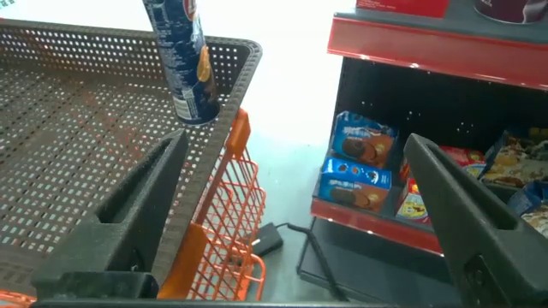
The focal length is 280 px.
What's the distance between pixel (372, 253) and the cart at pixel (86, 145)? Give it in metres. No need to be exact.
They're about 0.99 m apart.
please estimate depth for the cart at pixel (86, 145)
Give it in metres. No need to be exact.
0.38 m, roughly.
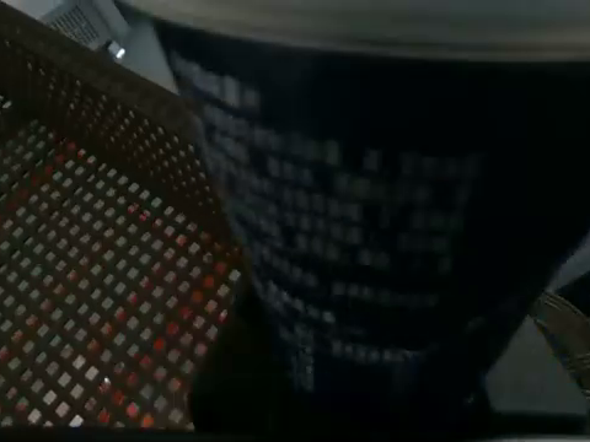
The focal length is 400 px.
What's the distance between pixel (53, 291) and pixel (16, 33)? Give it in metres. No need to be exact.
They're about 0.16 m apart.
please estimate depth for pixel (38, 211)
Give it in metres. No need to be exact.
0.30 m, roughly.
